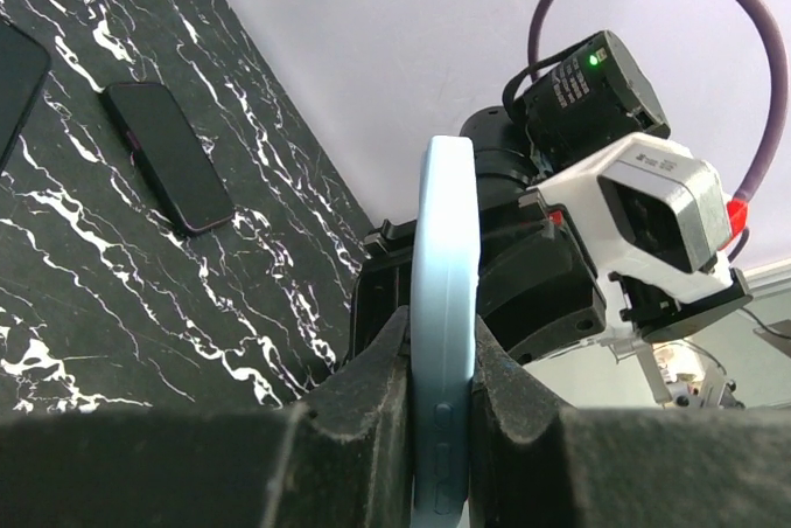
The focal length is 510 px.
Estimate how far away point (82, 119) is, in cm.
41.8
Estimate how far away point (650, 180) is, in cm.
19.3
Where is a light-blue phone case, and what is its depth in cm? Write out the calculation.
Location: (445, 236)
Endpoints: (409, 330), (474, 333)
Size in pixels = sqrt((474 - 409)**2 + (333 - 330)**2) = 65 px
Real size ~ 1.3 cm
Depth = focal length * real size / size in pixels = 510 * 1.3 / 65 = 10.2 cm
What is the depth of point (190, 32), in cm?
57.8
